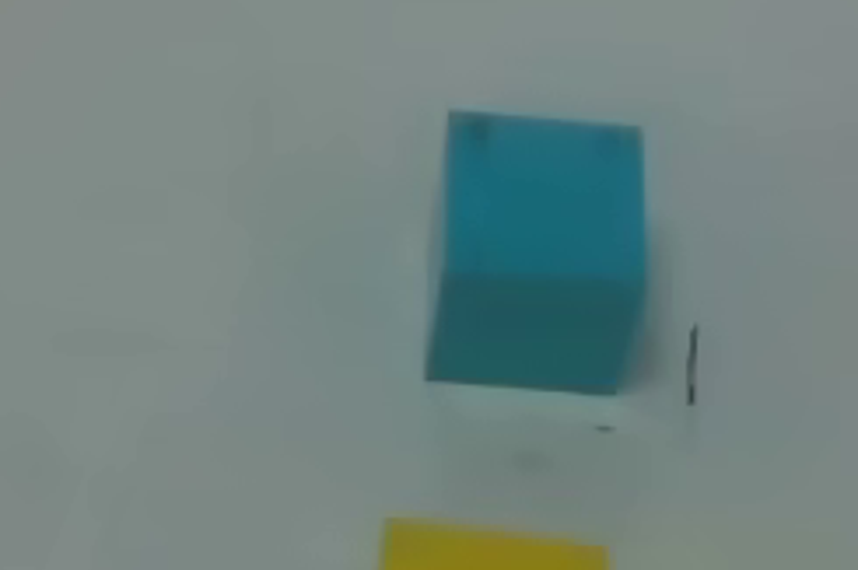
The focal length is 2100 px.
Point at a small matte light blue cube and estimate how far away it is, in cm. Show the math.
Location: (544, 232)
Endpoints: (531, 385), (554, 120)
Size in the image = sqrt((554 - 531)**2 + (385 - 120)**2) = 266 px
Physical size ~ 5.4 cm
Depth = focal length * physical size / size in the image = 2100 * 5.4 / 266 = 42.6 cm
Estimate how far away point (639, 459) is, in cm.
42.5
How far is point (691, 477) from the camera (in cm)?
42.3
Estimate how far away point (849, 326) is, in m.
0.449
